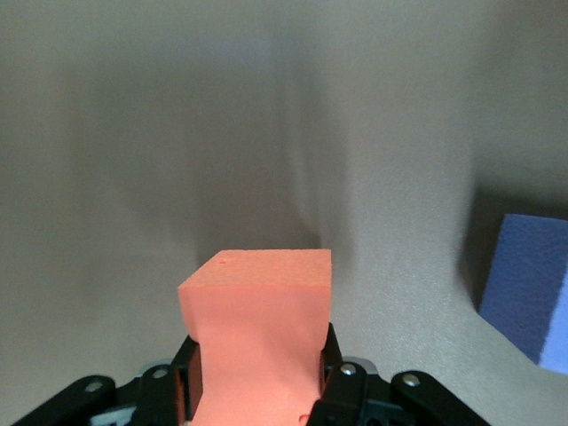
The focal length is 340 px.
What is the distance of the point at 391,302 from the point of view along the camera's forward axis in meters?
0.200

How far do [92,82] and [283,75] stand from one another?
12.4cm

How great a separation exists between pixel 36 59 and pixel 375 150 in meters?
0.225

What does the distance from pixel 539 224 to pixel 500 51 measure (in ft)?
0.326

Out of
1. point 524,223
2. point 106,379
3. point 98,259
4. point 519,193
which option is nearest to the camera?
point 106,379

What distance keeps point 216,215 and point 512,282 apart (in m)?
0.163

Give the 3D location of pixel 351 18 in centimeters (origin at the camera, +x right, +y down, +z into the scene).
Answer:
(3.8, -11.3, 19.6)

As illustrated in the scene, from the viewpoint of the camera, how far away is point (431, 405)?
0.095 m

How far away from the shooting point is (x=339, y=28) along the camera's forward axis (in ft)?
0.645

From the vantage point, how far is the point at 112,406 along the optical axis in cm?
10.6

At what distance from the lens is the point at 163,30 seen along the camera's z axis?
0.211 meters

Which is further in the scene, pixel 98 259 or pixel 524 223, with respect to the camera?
pixel 98 259

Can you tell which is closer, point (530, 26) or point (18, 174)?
point (530, 26)

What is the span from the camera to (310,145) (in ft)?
0.662

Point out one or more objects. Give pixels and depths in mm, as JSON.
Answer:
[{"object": "orange matte cube", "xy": [258, 333], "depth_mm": 131}]

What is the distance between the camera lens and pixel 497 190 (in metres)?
0.189

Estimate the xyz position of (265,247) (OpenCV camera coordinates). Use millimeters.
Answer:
(-12, 20, 208)

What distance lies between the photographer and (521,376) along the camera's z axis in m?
0.192
